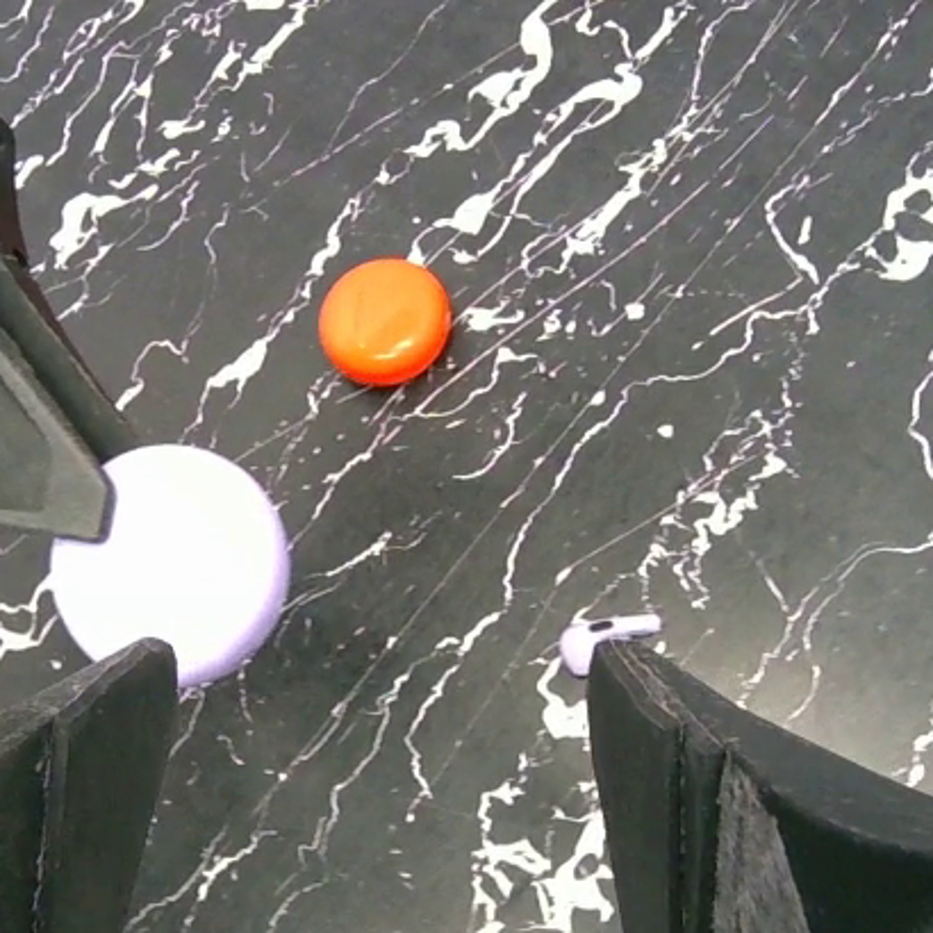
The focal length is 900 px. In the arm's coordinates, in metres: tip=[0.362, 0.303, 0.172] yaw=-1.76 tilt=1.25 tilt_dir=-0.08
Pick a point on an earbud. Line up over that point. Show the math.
Earbud: at (572, 649)
Spot straight below the gripper: (538, 764)
Error right in the image ≈ 0.014 m
Error up in the image ≈ 0.033 m
Image right, in the arm's axes = (cos(yaw), sin(yaw)) = (cos(-1.76), sin(-1.76)) = (-0.188, -0.982)
Image up, in the arm's axes = (-sin(yaw), cos(yaw)) = (0.982, -0.188)
Move = error right × image right + error up × image up = 0.014 × (-0.188, -0.982) + 0.033 × (0.982, -0.188) = (0.030, -0.020) m
New position = tip + move = (0.362, 0.303) + (0.030, -0.020) = (0.392, 0.283) m
Distance to move = √(0.030² + (-0.020)²) = 0.036 m
Already lined up (within 0.02 m)? 0.036 ≥ 0.02, so no
